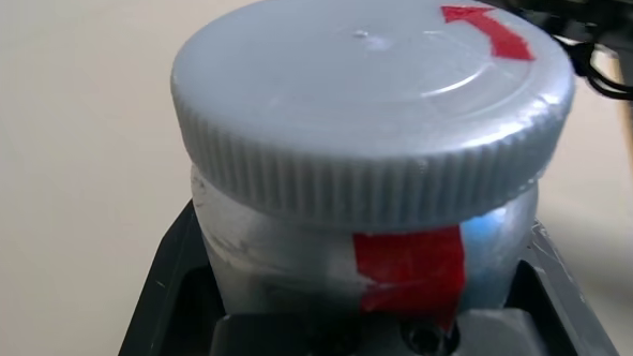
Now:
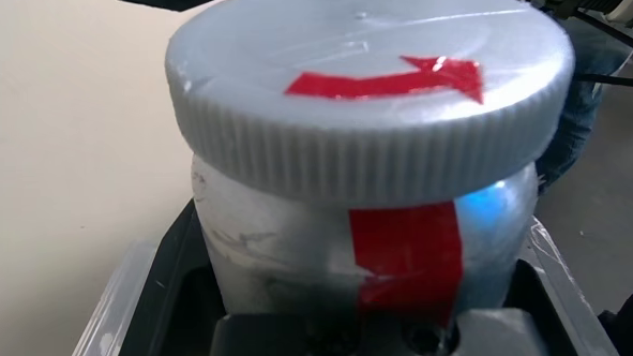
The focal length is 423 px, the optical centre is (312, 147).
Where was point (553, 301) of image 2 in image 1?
on the gripper
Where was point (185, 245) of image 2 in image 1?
on the gripper
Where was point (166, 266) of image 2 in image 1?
on the gripper
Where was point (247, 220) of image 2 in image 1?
moved
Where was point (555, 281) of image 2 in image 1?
on the gripper
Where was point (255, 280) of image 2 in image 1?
on the gripper
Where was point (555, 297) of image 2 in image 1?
on the gripper
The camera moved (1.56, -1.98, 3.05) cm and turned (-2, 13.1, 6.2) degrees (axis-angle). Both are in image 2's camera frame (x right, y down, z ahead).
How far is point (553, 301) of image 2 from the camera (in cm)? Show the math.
In image 1: it moves with the camera, so can't triangulate
Depth by eye: about 7.2 cm
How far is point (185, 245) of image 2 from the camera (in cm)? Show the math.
In image 1: it moves with the camera, so can't triangulate
Depth by eye: about 8.4 cm
